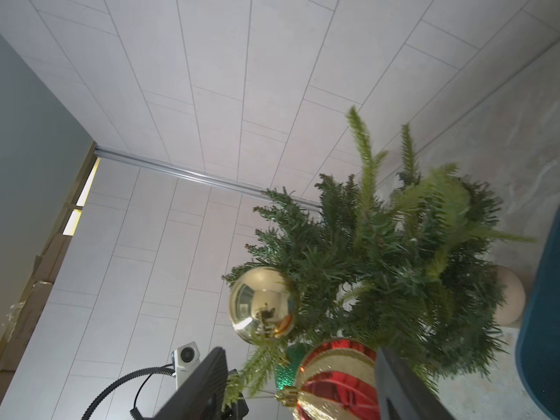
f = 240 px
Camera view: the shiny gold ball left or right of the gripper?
Left.
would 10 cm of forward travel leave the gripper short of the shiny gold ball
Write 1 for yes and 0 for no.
0
